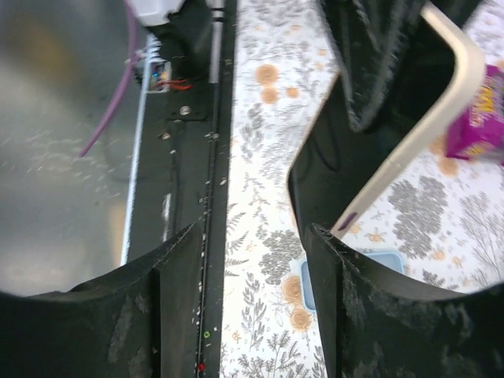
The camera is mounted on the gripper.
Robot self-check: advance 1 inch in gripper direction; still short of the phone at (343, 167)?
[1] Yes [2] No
[1]

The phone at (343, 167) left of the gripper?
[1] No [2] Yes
[1]

